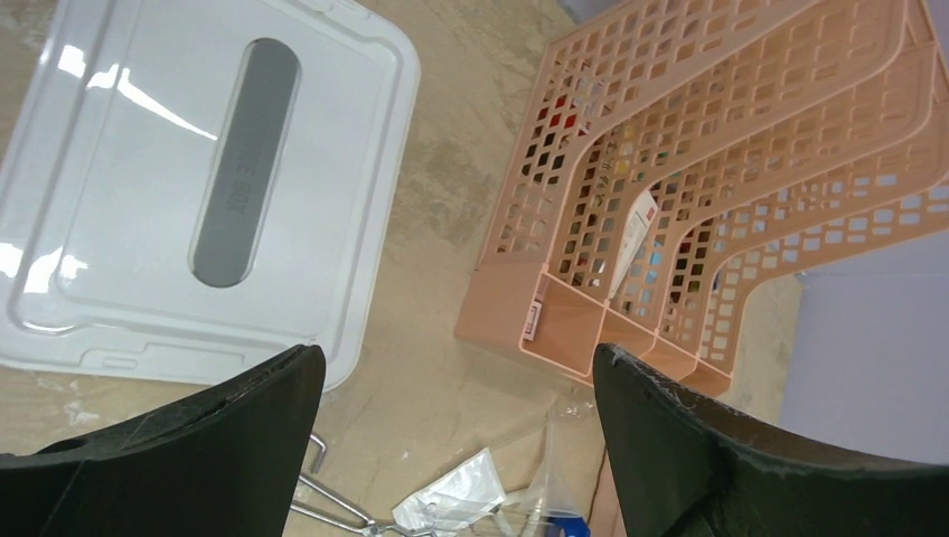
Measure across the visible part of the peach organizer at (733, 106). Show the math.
Actual size: about 35.2 cm
Edges: (499, 197), (899, 197)
Size in pixels = 899 - 499 = 400 px
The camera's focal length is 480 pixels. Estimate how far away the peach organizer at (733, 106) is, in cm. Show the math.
Depth = focal length * actual size / size in pixels = 480 * 35.2 / 400 = 42.2 cm
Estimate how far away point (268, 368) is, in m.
0.12
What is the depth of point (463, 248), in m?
0.43
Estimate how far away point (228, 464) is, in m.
0.09
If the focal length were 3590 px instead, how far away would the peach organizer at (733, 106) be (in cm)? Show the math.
Depth = focal length * actual size / size in pixels = 3590 * 35.2 / 400 = 315.9 cm
